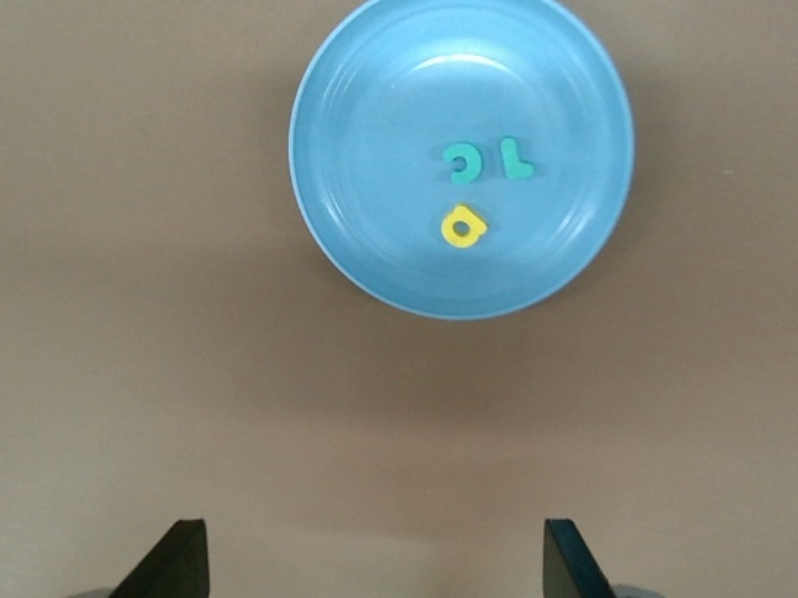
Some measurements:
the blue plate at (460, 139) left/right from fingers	right: 3.8 centimetres
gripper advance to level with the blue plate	19.2 centimetres
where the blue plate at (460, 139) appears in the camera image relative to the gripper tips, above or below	above
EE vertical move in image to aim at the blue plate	up
